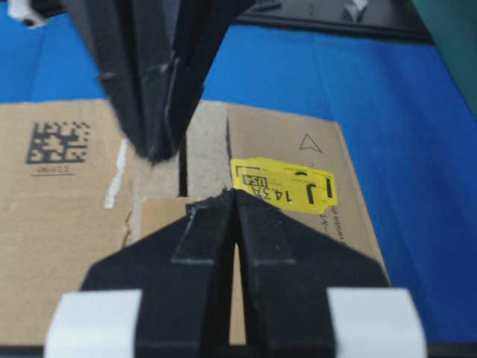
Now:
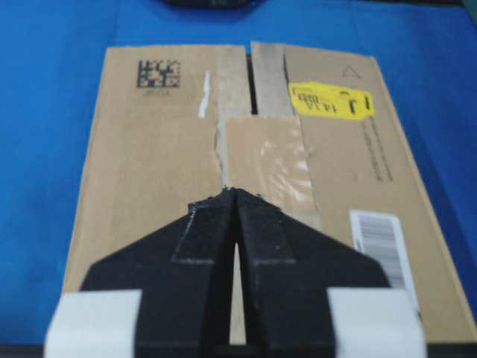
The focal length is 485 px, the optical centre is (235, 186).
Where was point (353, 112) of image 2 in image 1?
[312, 203]
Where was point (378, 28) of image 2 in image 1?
[341, 69]
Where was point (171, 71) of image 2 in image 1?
[75, 138]
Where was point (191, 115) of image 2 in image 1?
[95, 204]
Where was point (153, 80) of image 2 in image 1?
[50, 153]
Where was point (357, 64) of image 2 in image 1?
[318, 132]
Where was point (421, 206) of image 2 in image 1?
hidden
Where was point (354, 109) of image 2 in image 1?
[313, 197]
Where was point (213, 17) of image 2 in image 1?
hidden
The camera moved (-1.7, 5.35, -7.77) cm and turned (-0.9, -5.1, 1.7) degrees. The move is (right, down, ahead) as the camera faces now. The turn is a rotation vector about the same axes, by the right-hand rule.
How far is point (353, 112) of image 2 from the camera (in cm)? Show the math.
In image 1: (312, 203)
Lens distortion: small
With the camera's turn undone = (312, 203) rotated by (0.9, 5.1, -1.7) degrees = (357, 193)
Parallax in y = 193 − 112 = 81 px
Pixels from centre = 193 − 186 = 7 px
Depth = (focal length × move down − pixels from centre × move ahead) / parallax = (485 × 5.35 − 7 × (-7.77)) / 81 = (2594.75 − (-54.39)) / 81 = 2649.14 / 81 = 32.7 cm
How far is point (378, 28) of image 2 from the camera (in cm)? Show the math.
In image 1: (341, 69)
Lens distortion: small
With the camera's turn undone = (341, 69) rotated by (0.9, 5.1, -1.7) degrees = (384, 54)
Parallax in y = 54 − 28 = 26 px
Pixels from centre = 54 − 186 = -132 px
Depth = (focal length × move down − pixels from centre × move ahead) / parallax = (485 × 5.35 − (-132) × (-7.77)) / 26 = (2594.75 − 1025.64) / 26 = 1569.11 / 26 = 60.4 cm
